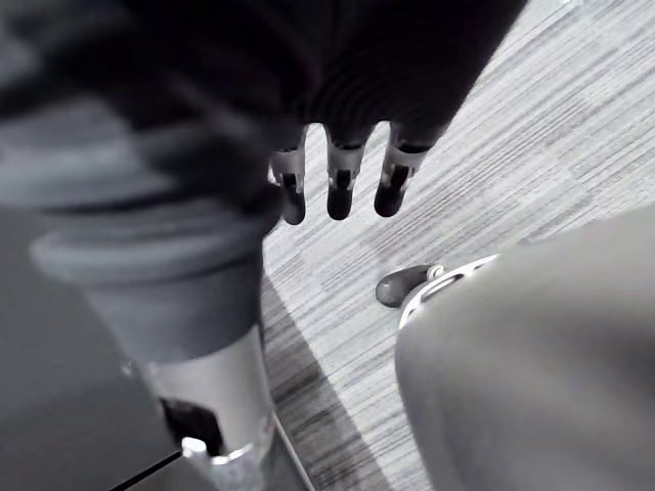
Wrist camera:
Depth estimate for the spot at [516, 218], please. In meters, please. ~0.566 meters
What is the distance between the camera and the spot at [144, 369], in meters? ~0.068 meters
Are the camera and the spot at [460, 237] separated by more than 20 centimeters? Yes
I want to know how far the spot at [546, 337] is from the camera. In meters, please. ~0.122 meters
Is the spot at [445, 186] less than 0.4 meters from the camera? No
